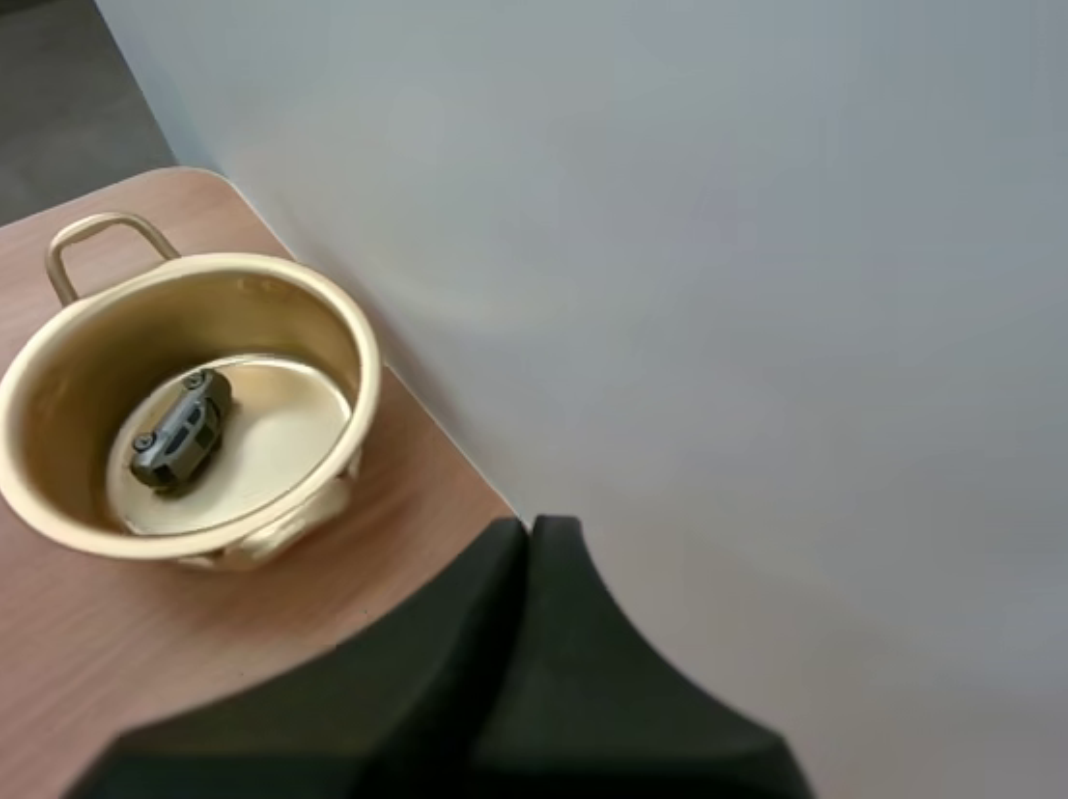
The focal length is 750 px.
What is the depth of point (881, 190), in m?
0.115
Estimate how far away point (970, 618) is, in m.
0.155
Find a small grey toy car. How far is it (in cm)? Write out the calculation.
Position in the image: (170, 452)
Endpoints: (143, 482), (226, 383)
Span in pixels = √((226 - 143)² + (482 - 383)²) = 129 px
Actual span ≈ 6.5 cm
Distance from the camera = focal length × actual span / span in pixels = 750 × 6.5 / 129 = 37.8 cm
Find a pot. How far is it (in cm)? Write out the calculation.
Position in the image: (93, 383)
Endpoints: (18, 357), (357, 456)
Span in pixels = √((357 - 18)² + (456 - 357)²) = 353 px
Actual span ≈ 16.7 cm
Distance from the camera = focal length × actual span / span in pixels = 750 × 16.7 / 353 = 35.5 cm
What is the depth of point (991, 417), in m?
0.123
